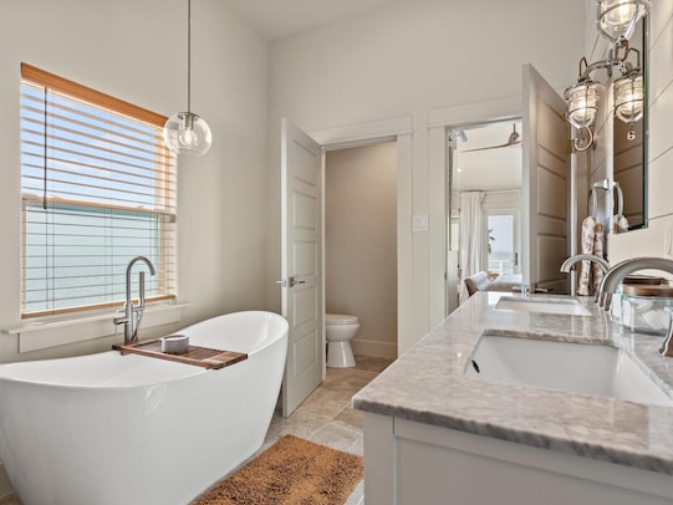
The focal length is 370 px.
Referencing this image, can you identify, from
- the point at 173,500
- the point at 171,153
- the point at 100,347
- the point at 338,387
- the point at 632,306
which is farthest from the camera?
the point at 338,387

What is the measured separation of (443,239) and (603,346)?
5.83ft

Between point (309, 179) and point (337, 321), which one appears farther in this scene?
point (337, 321)

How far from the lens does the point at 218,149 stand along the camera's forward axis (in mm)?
2847

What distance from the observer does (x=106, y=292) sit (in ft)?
7.06

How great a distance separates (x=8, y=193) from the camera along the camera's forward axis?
1.71m

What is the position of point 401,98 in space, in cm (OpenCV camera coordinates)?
(50, -118, 283)

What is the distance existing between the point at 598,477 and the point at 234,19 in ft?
11.6

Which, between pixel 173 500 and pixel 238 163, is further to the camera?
pixel 238 163

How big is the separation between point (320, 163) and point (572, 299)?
2118 mm

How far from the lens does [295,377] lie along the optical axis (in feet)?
8.69

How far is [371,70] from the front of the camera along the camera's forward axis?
2.95 metres

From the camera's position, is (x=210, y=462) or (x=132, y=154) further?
(x=132, y=154)

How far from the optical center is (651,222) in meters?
1.24

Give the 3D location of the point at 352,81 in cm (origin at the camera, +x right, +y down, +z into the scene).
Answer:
(13, -140, 302)

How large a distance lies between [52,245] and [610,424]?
2.33m

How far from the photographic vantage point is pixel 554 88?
2.37m

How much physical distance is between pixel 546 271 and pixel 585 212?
1.71 feet

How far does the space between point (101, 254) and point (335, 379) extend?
204cm

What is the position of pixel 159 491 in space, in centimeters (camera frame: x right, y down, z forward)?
(-69, 93, 144)

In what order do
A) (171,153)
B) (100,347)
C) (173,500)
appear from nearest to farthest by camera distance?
(173,500) < (100,347) < (171,153)

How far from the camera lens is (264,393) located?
194 cm

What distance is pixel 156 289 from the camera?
2457mm
